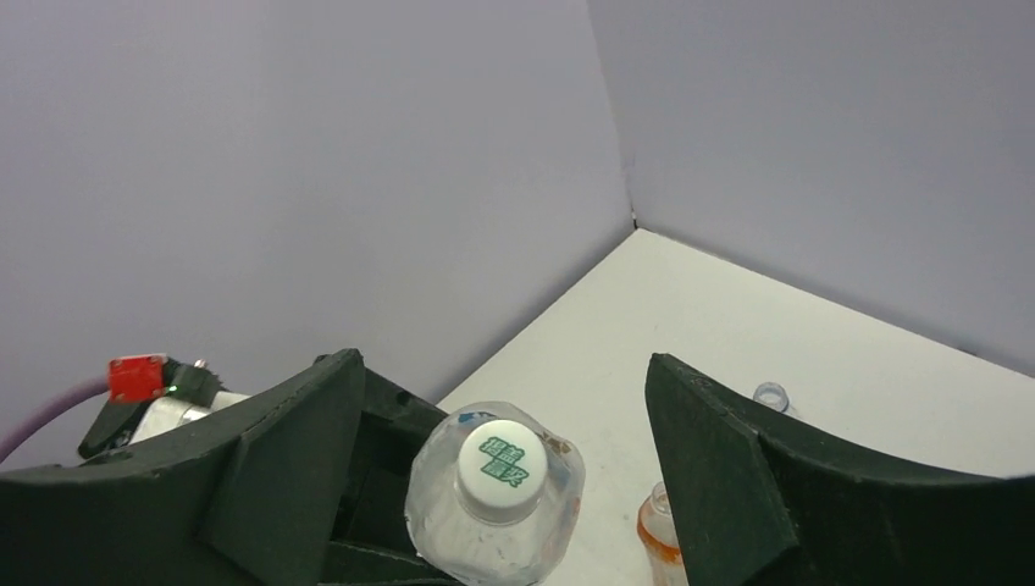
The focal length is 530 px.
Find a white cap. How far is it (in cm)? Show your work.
Pixel: (501, 463)
Edge pixels: (502, 420), (502, 523)
Apparent size = 523 − 420 = 103 px
Real size ≈ 3.4 cm
Distance from the camera = focal length × real size / apparent size = 530 × 3.4 / 103 = 17.5 cm
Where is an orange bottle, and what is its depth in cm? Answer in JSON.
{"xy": [656, 528], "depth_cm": 47.5}
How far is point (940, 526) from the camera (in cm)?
5.0
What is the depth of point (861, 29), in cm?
55.0
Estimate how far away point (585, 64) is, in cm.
84.5
